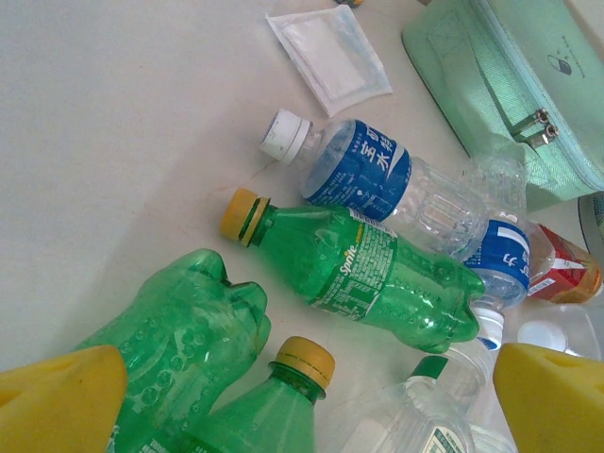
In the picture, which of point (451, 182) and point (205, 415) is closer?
point (205, 415)

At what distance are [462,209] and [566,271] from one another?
13.4 centimetres

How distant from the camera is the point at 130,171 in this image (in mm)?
209

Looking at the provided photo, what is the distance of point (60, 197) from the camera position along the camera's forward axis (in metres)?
0.187

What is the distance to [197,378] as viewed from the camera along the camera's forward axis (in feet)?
0.468

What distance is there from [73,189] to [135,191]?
0.099 ft

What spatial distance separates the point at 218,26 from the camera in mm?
276

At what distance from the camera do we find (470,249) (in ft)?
0.833

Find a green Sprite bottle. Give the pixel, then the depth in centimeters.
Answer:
[377, 274], 19.9 centimeters

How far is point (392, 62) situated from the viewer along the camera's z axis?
37.8 cm

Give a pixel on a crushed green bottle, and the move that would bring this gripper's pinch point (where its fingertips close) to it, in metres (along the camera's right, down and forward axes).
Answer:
(180, 330), offset (-0.049, 0.006, 0.052)

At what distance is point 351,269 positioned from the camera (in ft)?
0.646

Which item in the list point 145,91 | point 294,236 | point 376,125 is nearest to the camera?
point 294,236

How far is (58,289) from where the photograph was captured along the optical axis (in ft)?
0.572

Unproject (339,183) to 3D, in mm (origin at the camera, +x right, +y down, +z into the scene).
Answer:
(22, -25, 223)

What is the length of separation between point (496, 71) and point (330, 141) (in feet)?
0.699

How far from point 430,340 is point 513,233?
0.118m

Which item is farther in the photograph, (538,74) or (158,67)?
(538,74)

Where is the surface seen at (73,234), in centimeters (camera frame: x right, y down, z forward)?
(-11.5, 0.4, 18.5)

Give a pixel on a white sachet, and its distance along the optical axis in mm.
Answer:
(330, 57), 324 mm
